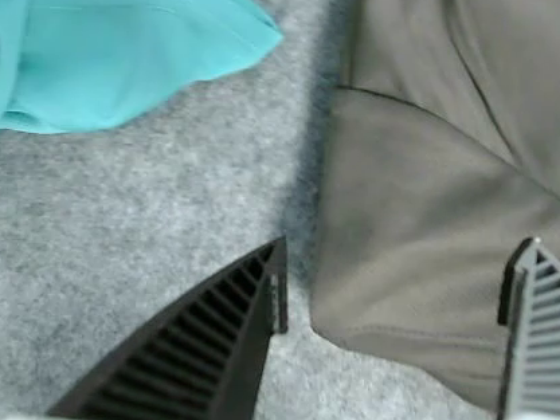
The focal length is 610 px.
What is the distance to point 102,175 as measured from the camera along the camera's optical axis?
0.220m

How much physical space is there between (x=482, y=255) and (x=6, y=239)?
167 mm

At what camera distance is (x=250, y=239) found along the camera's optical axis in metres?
0.218

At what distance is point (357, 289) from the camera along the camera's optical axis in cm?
21.0

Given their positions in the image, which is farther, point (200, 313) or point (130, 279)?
point (130, 279)

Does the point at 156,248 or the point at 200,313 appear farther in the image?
the point at 156,248

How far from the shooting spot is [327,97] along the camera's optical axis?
0.216 metres

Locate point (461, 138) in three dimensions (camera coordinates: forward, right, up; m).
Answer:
(0.204, 0.062, 0.024)

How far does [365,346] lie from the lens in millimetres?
214

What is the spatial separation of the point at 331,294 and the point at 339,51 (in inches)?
3.37

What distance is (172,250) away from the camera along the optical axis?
0.220 metres

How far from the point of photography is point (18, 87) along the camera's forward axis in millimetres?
195

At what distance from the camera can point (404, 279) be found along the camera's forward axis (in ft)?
0.692

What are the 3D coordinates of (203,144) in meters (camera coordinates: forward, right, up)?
(0.217, -0.027, 0.023)

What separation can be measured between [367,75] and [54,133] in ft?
0.369

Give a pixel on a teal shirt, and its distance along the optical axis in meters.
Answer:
[50, 4], 0.193 meters

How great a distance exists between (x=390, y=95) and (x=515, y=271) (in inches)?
4.02
